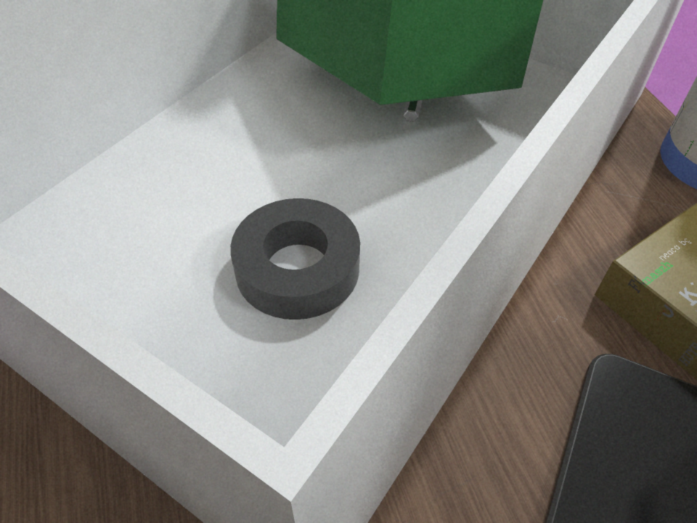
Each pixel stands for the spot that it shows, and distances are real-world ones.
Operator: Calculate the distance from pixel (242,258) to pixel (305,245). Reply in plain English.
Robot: Somewhere around 4.2 centimetres.
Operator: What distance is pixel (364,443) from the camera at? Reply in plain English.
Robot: Somewhere near 16.3 centimetres.
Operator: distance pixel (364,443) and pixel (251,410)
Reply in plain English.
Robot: roughly 11.3 centimetres
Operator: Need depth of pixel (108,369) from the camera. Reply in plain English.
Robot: It's roughly 14.8 centimetres from the lens.
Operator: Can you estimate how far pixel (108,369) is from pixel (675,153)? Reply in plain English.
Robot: The distance is about 34.5 centimetres.
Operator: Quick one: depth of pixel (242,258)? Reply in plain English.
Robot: Maybe 29.5 centimetres.
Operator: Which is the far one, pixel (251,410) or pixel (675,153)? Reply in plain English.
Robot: That would be pixel (675,153).
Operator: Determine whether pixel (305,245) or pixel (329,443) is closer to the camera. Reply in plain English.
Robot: I'd say pixel (329,443).
